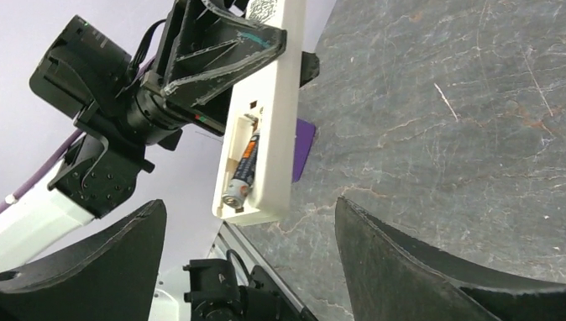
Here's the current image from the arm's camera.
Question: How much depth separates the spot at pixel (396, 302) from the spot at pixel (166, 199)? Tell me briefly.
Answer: Close to 66.6 centimetres.

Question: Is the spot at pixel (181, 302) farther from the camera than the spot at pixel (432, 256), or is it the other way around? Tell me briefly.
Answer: That would be the spot at pixel (181, 302).

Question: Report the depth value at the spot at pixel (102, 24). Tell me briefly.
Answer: It's about 63.0 centimetres away.

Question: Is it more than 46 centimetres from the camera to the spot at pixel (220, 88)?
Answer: no

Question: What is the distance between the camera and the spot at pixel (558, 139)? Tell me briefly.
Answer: About 32.9 centimetres from the camera.

